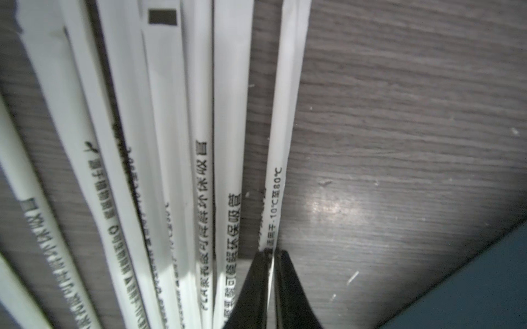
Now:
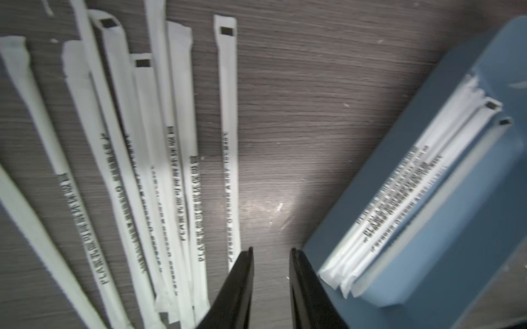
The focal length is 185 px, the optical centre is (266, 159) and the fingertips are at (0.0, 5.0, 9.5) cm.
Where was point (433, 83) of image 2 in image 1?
out of view
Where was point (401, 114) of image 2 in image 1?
out of view
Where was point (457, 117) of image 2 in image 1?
out of view
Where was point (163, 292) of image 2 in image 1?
out of view
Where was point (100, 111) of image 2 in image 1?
[84, 102]
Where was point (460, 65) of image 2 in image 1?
out of view
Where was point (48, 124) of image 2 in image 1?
[4, 116]
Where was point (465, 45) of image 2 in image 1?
out of view
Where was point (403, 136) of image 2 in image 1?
out of view
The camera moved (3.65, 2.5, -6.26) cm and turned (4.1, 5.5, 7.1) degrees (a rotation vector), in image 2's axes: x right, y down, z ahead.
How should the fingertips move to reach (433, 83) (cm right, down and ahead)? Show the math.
Match in image 1: out of view, so can't triangulate
Depth: about 15.9 cm
Right of the camera: about 14.4 cm
Down from the camera: about -6.2 cm
Offset = (right, down, depth) - fingertips = (14.4, -6.2, 15.9) - (0.0, 5.0, 9.5) = (14.4, -11.2, 6.4) cm
If I closed now, would that point be between the fingertips? no
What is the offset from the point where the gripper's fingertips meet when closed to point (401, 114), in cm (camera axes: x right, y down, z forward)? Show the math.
Match in image 1: out of view, so can't triangulate
Depth: about 17.1 cm
Right of the camera: about 12.5 cm
Down from the camera: about -3.9 cm
Offset = (right, down, depth) - fingertips = (12.5, -3.9, 17.1) - (0.0, 5.0, 9.5) = (12.5, -8.9, 7.6) cm
If I closed now, would that point be between the fingertips? no
